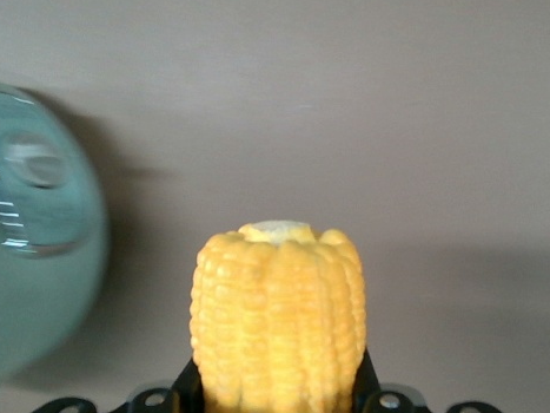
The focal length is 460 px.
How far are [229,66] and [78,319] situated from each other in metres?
0.237

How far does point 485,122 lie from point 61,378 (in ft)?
1.405

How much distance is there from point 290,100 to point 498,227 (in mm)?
185

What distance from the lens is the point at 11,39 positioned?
409 mm

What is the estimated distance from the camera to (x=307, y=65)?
1.142 ft

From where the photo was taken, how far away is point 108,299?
416 millimetres

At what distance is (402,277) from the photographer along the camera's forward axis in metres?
0.350

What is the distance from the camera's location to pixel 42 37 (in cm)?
40.1

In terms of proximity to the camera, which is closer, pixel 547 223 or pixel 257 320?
pixel 257 320

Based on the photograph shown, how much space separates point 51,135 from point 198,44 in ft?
0.423

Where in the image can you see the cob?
(278, 342)

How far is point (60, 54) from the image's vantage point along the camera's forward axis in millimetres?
399

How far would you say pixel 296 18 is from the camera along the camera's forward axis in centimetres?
34.6

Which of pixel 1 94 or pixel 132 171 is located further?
pixel 132 171

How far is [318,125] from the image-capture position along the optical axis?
1.154ft

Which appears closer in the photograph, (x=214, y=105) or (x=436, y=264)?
(x=436, y=264)

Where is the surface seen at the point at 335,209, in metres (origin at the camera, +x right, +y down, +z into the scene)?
(0.048, 0.002, 0.356)

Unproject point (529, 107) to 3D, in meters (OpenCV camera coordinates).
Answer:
(0.184, -0.071, 0.311)
